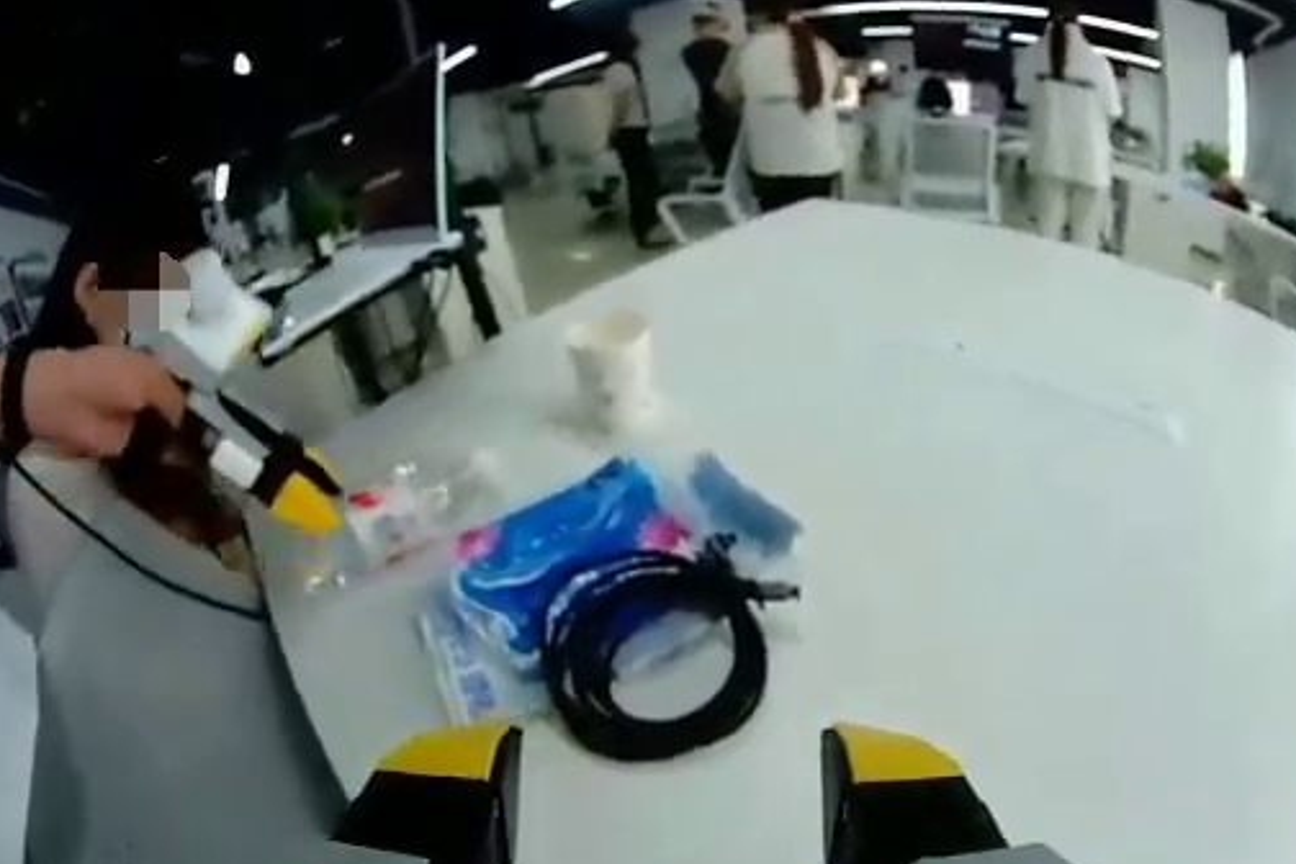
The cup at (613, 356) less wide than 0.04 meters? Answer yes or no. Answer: no
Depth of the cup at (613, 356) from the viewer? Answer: 389 millimeters
